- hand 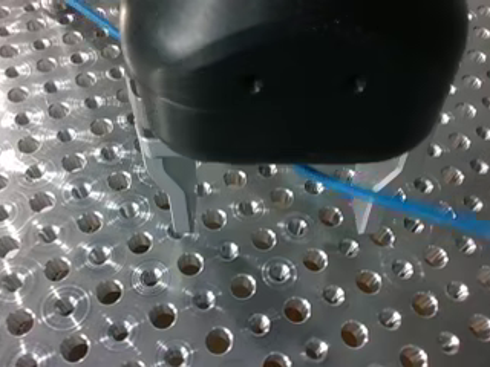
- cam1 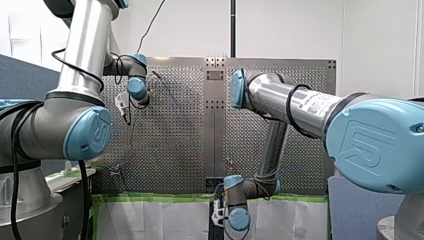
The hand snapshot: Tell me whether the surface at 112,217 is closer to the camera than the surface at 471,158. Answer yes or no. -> yes
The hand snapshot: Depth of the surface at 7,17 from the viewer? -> 0.226m
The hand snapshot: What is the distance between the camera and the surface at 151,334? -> 0.150m
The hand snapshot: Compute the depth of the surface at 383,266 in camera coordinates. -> 0.169m
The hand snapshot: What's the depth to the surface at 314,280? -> 0.164m
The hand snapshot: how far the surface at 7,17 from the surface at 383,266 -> 0.206m
